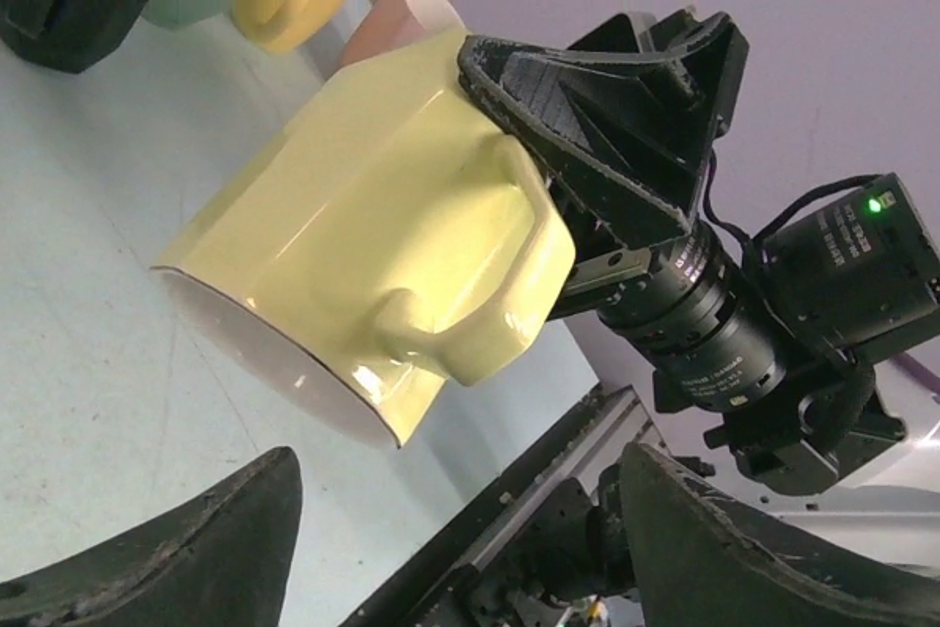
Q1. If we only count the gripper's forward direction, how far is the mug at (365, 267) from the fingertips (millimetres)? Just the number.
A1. 42

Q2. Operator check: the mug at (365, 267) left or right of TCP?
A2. left

